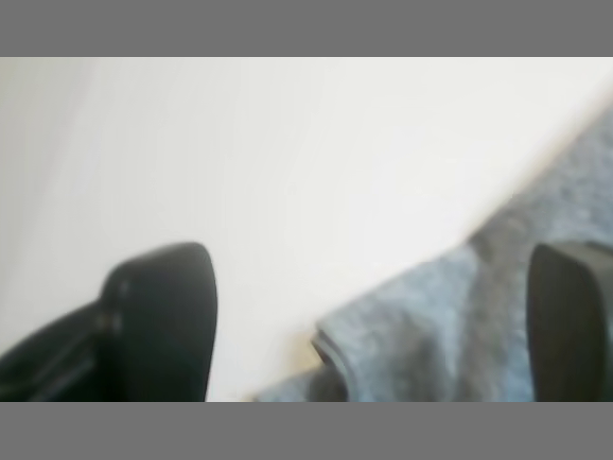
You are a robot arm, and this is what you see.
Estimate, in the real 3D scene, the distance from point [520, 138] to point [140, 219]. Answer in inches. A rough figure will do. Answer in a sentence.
A string stretched from point [520, 138] to point [140, 219] would measure 7 inches.

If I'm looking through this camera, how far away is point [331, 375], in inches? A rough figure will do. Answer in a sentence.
The range from the camera to point [331, 375] is 9 inches.

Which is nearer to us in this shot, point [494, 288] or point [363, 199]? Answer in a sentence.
Of point [494, 288] and point [363, 199], the camera is closer to point [494, 288].

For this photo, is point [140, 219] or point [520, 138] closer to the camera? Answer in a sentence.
Checking point [140, 219] against point [520, 138], the one with less depth is point [520, 138].

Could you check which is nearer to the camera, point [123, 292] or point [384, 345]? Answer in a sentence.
Of point [123, 292] and point [384, 345], the shallower in depth is point [123, 292].

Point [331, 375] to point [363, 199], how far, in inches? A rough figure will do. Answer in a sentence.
The distance separating point [331, 375] and point [363, 199] is roughly 3 inches.

